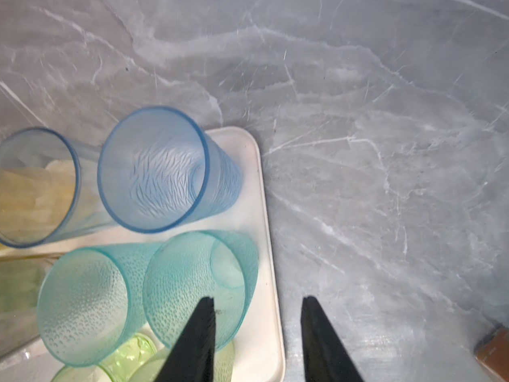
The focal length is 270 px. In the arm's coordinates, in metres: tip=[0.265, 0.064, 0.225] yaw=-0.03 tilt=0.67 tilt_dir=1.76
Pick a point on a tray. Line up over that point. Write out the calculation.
Tray: pixel (17, 379)
Spot straight below the gripper: (291, 241)
Error right in the picture ≈ -0.325 m
Error up in the picture ≈ -0.152 m
Picture right, in the arm's axes = (cos(yaw), sin(yaw)) = (cos(-0.03), sin(-0.03)) = (1.000, -0.030)
Picture up, in the arm's axes = (-sin(yaw), cos(yaw)) = (0.030, 1.000)
Move = error right × picture right + error up × picture up = -0.325 × (1.000, -0.030) + (-0.152) × (0.030, 1.000) = (-0.330, -0.142) m
Goal = tip + move = (0.265, 0.064) + (-0.330, -0.142) = (-0.065, -0.078) m
Distance to move = √((-0.330)² + (-0.142)²) = 0.359 m
Lined up before moving (within 0.02 m)? 0.359 ≥ 0.02, so no
